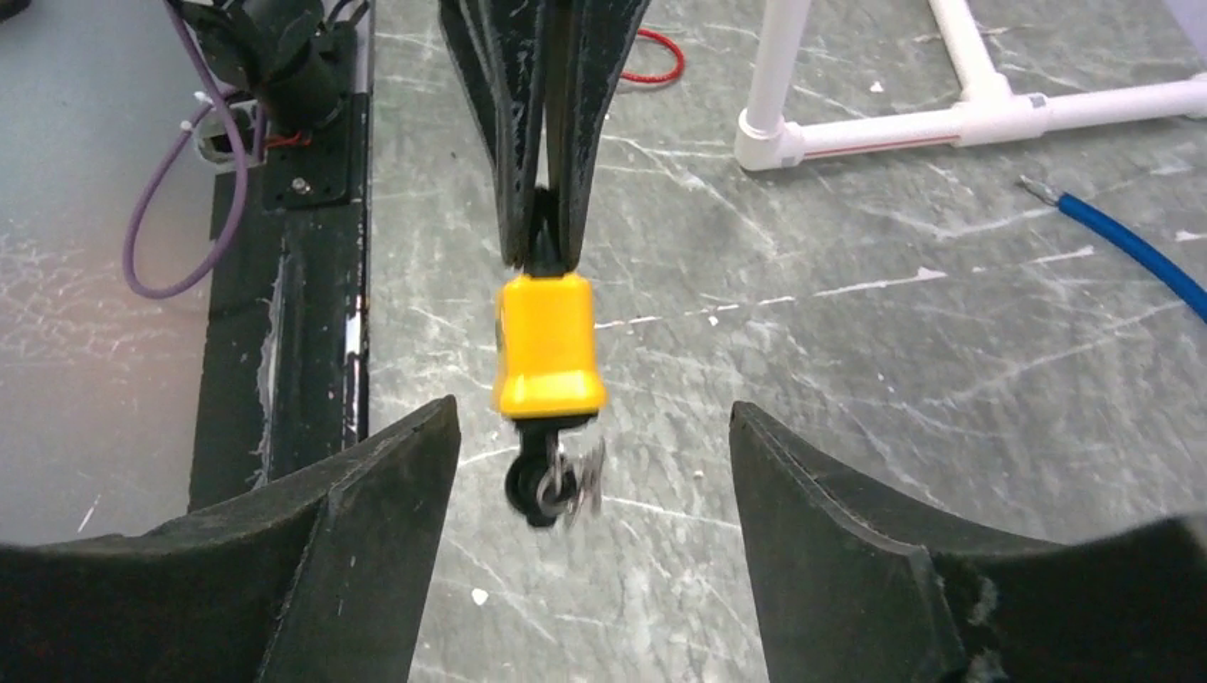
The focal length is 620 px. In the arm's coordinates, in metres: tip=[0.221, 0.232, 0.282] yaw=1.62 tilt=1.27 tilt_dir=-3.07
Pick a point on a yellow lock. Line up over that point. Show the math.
Yellow lock: at (547, 383)
Going straight down, the gripper lands at: (592, 421)
Offset right in the picture: about -0.011 m
Offset up in the picture: about 0.009 m
Picture right, in the arm's axes = (cos(yaw), sin(yaw)) = (cos(1.62), sin(1.62)) = (-0.049, 0.999)
Picture up, in the arm's axes = (-sin(yaw), cos(yaw)) = (-0.999, -0.049)
Move = offset right * picture right + offset up * picture up = -0.011 * (-0.049, 0.999) + 0.009 * (-0.999, -0.049) = (-0.008, -0.011) m
Target = tip + move = (0.221, 0.232) + (-0.008, -0.011) = (0.213, 0.221) m
Length of the move = sqrt((-0.008)^2 + (-0.011)^2) = 0.014 m
Lined up before the move (within 0.02 m)? 0.014 < 0.02, so yes
